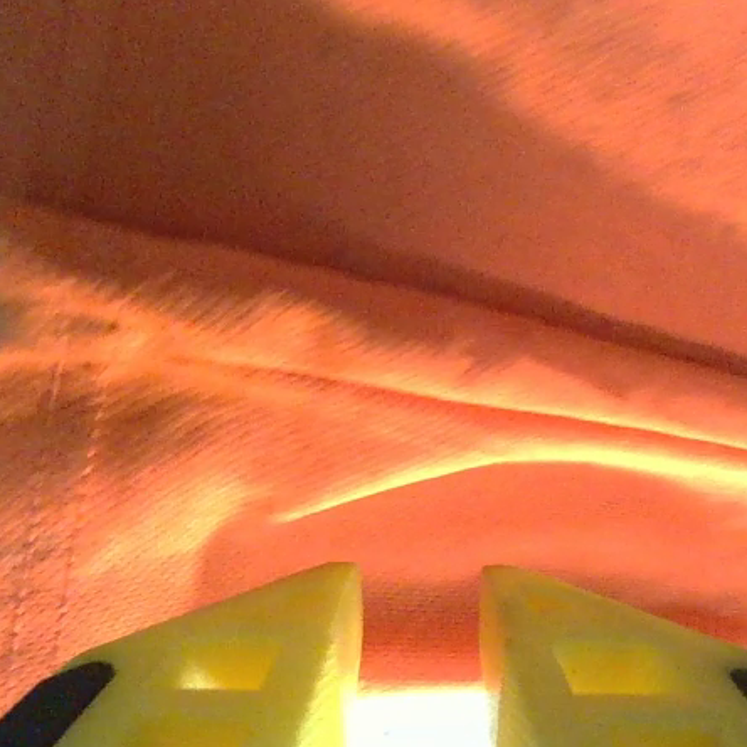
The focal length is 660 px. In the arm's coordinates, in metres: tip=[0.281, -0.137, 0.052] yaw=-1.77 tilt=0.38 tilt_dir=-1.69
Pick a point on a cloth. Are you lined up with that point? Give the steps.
Cloth: at (618, 342)
Going straight down, the gripper lands at: (348, 464)
Offset right in the picture ≈ 0.060 m
Offset up in the picture ≈ 0.014 m
Picture right, in the arm's axes = (cos(yaw), sin(yaw)) = (cos(-1.77), sin(-1.77)) = (-0.198, -0.980)
Picture up, in the arm's axes = (-sin(yaw), cos(yaw)) = (0.980, -0.198)
Move = offset right × picture right + offset up × picture up = 0.060 × (-0.198, -0.980) + 0.014 × (0.980, -0.198) = (0.002, -0.062) m
New position = tip + move = (0.281, -0.137) + (0.002, -0.062) = (0.283, -0.199) m
Length of the move = √(0.002² + (-0.062)²) = 0.062 m
Lined up (within 0.02 m)? 0.062 ≥ 0.02, so no
